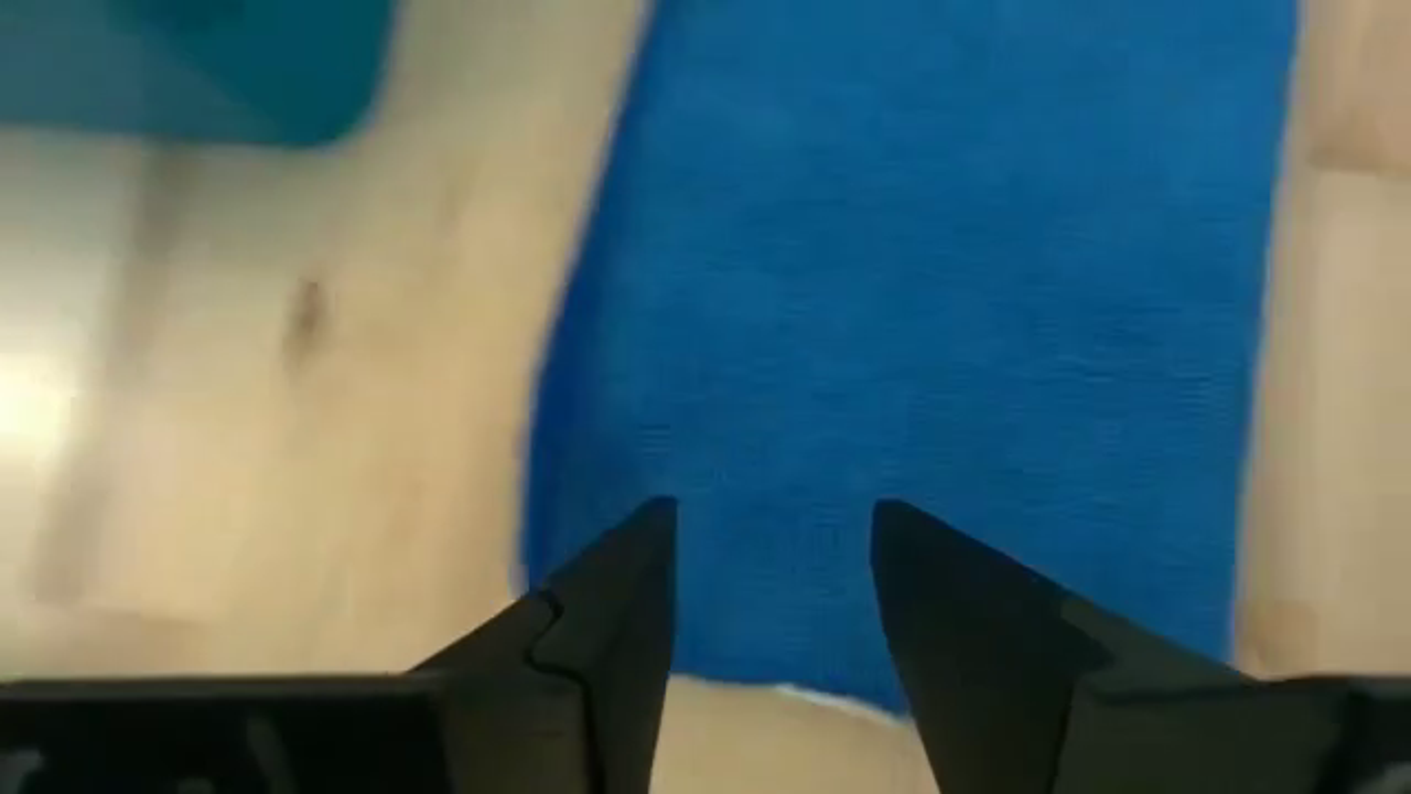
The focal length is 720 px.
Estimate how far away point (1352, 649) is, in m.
0.14
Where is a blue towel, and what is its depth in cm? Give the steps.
Pixel: (918, 285)
Edge pixels: (567, 297), (1250, 372)
Size in pixels = sqrt((1250 - 567)^2 + (372 - 297)^2) = 687 px
Actual size ≈ 14.3 cm
Distance from the camera = focal length * actual size / size in pixels = 720 * 14.3 / 687 = 15.0 cm
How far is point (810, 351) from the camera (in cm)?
14.9
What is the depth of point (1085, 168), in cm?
15.2
